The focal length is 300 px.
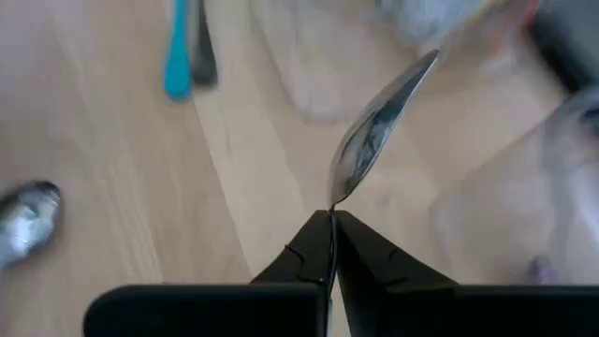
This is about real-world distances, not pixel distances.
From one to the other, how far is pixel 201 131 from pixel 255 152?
40 mm

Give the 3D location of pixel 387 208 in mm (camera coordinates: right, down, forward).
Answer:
(60, 26, 208)

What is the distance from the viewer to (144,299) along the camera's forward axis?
0.04 m

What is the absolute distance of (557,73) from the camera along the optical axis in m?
0.27

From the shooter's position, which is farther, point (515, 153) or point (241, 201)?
point (515, 153)

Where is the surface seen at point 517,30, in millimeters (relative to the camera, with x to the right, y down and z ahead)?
(205, -133, 285)

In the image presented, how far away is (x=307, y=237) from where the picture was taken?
3.20 inches

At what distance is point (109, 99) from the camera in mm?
207

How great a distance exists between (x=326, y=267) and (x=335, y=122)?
17.2 cm

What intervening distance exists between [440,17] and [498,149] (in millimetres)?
111

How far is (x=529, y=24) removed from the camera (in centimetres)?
27.7

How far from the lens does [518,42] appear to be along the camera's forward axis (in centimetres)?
28.1

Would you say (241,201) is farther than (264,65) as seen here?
No

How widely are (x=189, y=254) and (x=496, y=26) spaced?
1.080ft

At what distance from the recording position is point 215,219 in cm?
19.0

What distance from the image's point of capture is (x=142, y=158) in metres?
0.20

